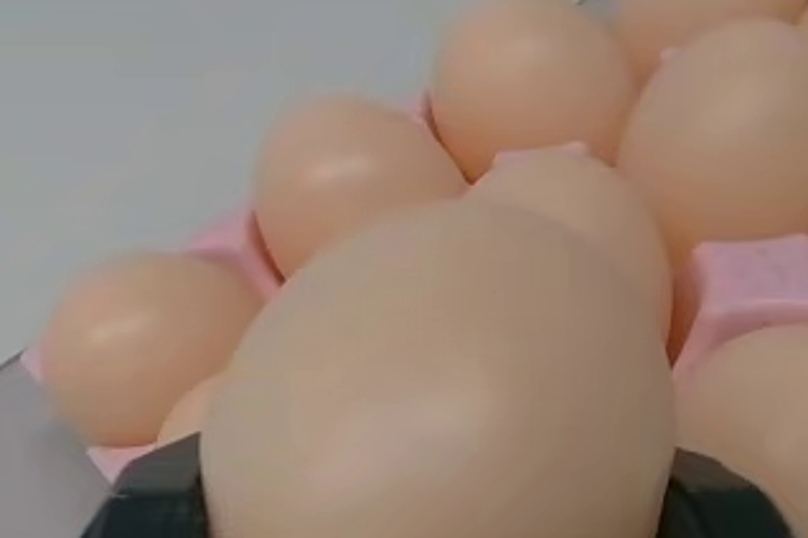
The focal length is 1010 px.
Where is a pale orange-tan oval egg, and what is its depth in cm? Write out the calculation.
Position in the image: (532, 74)
Edges: (430, 92), (626, 65)
Size in pixels = sqrt((626 - 430)**2 + (92 - 65)**2) = 198 px
Actual size ~ 3.7 cm
Depth = focal length * actual size / size in pixels = 1010 * 3.7 / 198 = 18.9 cm
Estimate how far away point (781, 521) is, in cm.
7.7
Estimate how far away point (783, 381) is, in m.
0.127
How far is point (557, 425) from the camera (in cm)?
7.4
